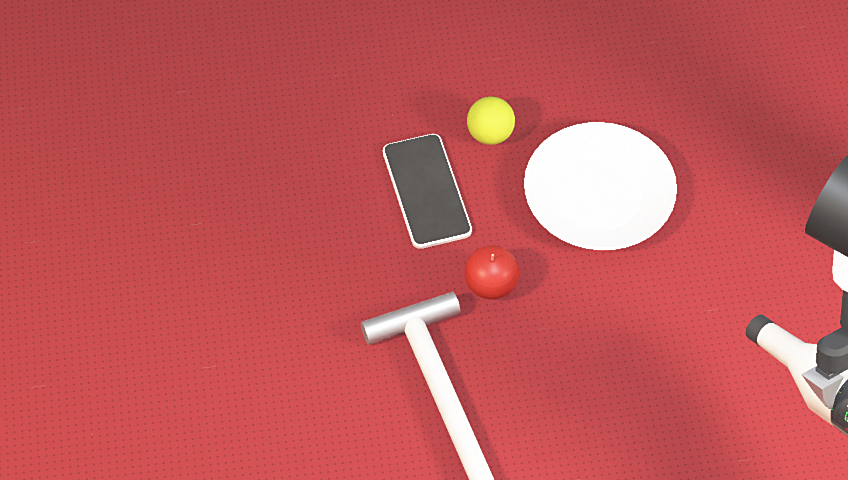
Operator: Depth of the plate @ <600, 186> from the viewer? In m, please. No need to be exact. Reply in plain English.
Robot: Around 2.6 m.
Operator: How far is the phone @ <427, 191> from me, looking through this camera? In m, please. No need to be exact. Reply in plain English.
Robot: Roughly 2.6 m.
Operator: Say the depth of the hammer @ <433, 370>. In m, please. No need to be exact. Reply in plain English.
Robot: 2.4 m from the camera.
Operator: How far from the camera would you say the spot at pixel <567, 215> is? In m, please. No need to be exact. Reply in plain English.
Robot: Close to 2.5 m.
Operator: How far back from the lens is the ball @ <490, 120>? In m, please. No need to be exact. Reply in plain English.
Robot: About 2.6 m from the camera.
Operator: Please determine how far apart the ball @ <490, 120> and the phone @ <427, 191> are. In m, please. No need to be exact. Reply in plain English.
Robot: Just about 0.1 m.
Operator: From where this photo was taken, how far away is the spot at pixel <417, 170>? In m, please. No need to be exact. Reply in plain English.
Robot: Approximately 2.6 m.
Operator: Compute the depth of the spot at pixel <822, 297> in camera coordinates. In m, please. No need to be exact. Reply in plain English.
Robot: 2.5 m from the camera.
